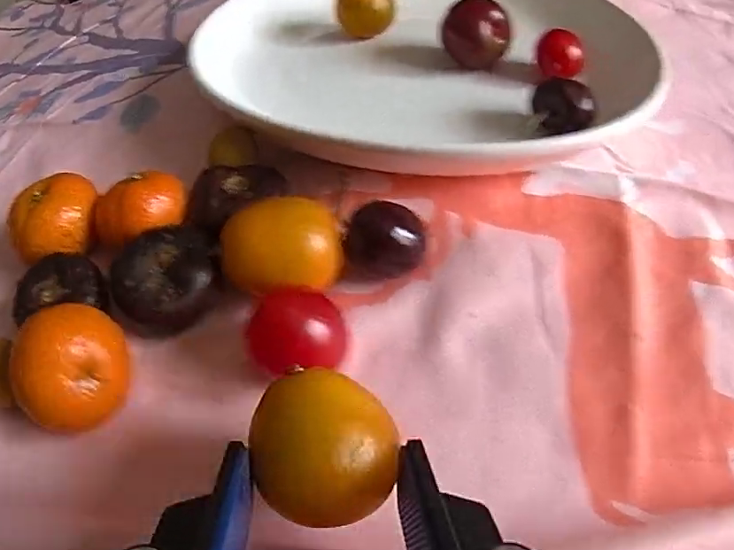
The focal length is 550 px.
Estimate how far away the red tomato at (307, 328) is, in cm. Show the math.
Actual size ~ 3.0 cm
Edges: (245, 337), (346, 324)
Apparent size = sqrt((346 - 245)**2 + (337 - 324)**2) = 102 px
Depth = focal length * actual size / apparent size = 550 * 3.0 / 102 = 16.2 cm
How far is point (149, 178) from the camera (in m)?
0.202
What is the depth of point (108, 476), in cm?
15.5
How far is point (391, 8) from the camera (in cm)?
28.1
